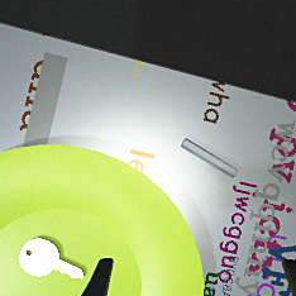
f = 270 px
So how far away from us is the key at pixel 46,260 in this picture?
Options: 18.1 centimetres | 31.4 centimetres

18.1 centimetres

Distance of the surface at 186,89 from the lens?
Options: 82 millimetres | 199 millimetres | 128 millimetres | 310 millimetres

199 millimetres

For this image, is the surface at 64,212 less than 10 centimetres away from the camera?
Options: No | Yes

No

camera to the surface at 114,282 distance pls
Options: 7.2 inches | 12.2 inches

7.2 inches

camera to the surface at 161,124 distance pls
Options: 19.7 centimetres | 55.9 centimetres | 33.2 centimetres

19.7 centimetres

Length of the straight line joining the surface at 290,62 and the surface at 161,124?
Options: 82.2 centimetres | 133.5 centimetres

82.2 centimetres

